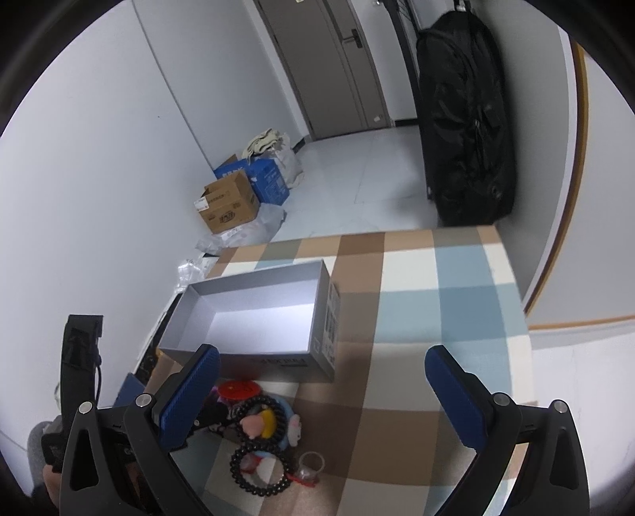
Camera-to-spot at pixel 304,154 range? Answer in a sentence.
It's roughly 203.7 centimetres from the lens.
The spot at pixel 414,406 and the spot at pixel 146,147: which is further from the camera? Answer in a sentence.
The farther one is the spot at pixel 146,147.
Would you say the spot at pixel 130,245 is behind the spot at pixel 216,338, depth-wise, from the camera's view? Answer yes or no.
yes
distance camera the spot at pixel 274,380
Tell me briefly.
Roughly 21.6 centimetres from the viewpoint.
Let me check the distance from the spot at pixel 414,434 to the spot at pixel 274,380. Tell me briefly.
roughly 13.6 centimetres
Depth estimate for the spot at pixel 414,434, please. Tell me briefly.
Approximately 14.9 centimetres.
How far is the spot at pixel 304,154 located from the spot at pixel 414,406? Answer in a sentence.
I'd say 224.1 centimetres.
How distant is the spot at pixel 216,338 from the spot at pixel 146,147? Answer in a sentence.
They're about 109.0 centimetres apart.
